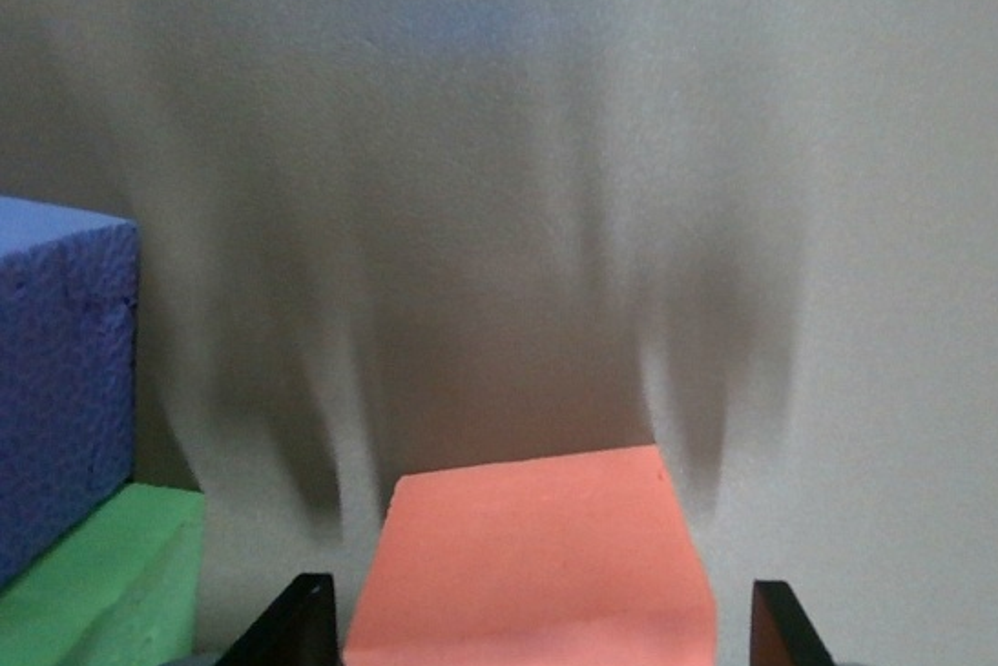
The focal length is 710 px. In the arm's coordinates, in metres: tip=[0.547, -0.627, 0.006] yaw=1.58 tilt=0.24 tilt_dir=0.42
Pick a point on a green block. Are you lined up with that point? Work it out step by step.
Green block: at (99, 613)
Spot straight below the gripper: (542, 580)
Error right in the picture ≈ -0.079 m
Error up in the picture ≈ 0.029 m, ignoring height (the point only appears below the landing spot because of the viewpoint)
Picture right, in the arm's axes = (cos(yaw), sin(yaw)) = (cos(1.58), sin(1.58)) = (-0.009, 1.000)
Picture up, in the arm's axes = (-sin(yaw), cos(yaw)) = (-1.000, -0.009)
Move = error right × picture right + error up × picture up = -0.079 × (-0.009, 1.000) + 0.029 × (-1.000, -0.009) = (-0.028, -0.079) m
New position = tip + move = (0.547, -0.627) + (-0.028, -0.079) = (0.519, -0.706) m
Length of the move = √((-0.028)² + (-0.079)²) = 0.084 m
Lined up (within 0.02 m)? 0.084 ≥ 0.02, so no
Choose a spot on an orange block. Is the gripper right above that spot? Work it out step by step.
Orange block: at (533, 634)
Spot straight below the gripper: (542, 580)
Error right in the picture ≈ -0.003 m
Error up in the picture ≈ 0.031 m, ignoring height (the point only appears below the landing spot because of the viewpoint)
Picture right, in the arm's axes = (cos(yaw), sin(yaw)) = (cos(1.58), sin(1.58)) = (-0.009, 1.000)
Picture up, in the arm's axes = (-sin(yaw), cos(yaw)) = (-1.000, -0.009)
Move = error right × picture right + error up × picture up = -0.003 × (-0.009, 1.000) + 0.031 × (-1.000, -0.009) = (-0.031, -0.003) m
New position = tip + move = (0.547, -0.627) + (-0.031, -0.003) = (0.516, -0.630) m
Length of the move = √((-0.031)² + (-0.003)²) = 0.031 m
Lined up (within 0.02 m)? 0.031 ≥ 0.02, so no
